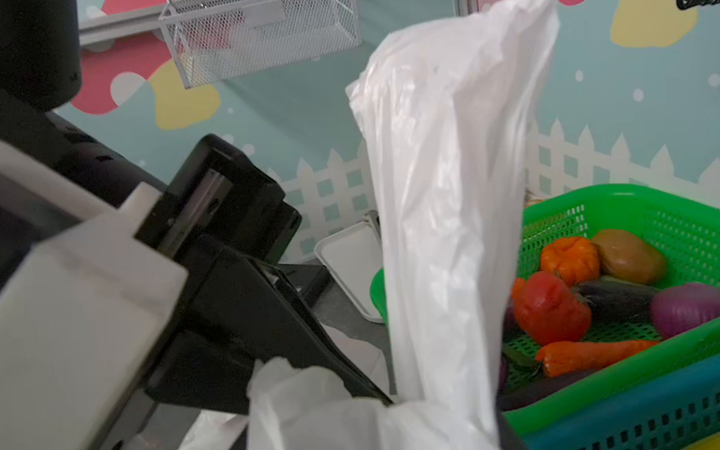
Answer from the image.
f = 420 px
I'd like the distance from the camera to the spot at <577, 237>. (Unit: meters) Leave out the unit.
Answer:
0.507
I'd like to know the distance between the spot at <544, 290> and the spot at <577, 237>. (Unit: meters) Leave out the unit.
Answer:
0.135
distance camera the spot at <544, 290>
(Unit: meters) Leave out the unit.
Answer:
0.415
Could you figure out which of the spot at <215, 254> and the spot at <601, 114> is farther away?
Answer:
spot at <601, 114>
